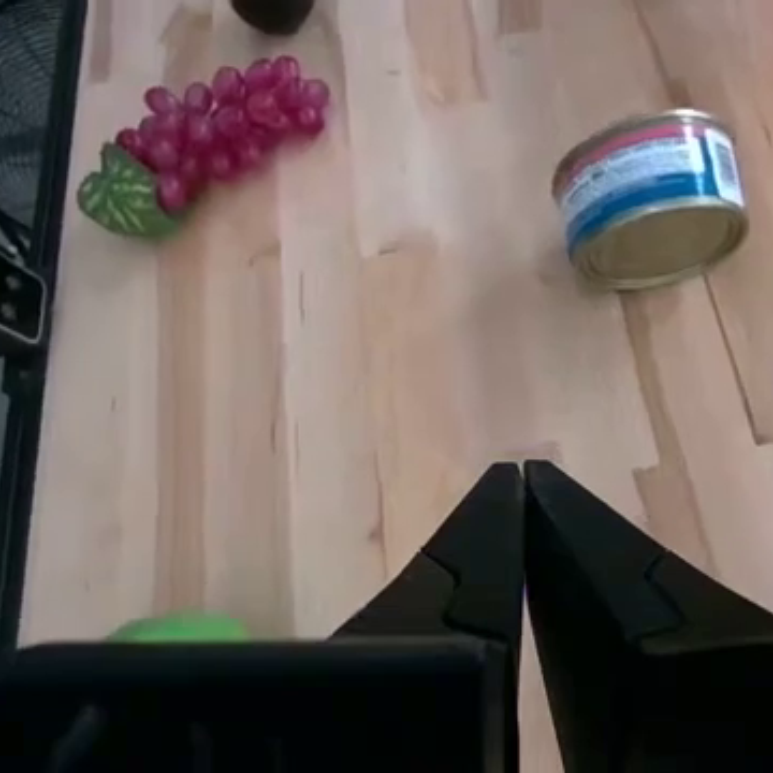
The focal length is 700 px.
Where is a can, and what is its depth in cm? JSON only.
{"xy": [649, 179], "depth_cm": 28.7}
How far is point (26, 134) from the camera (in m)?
1.11
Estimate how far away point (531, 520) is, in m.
0.09
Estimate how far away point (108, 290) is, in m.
0.41
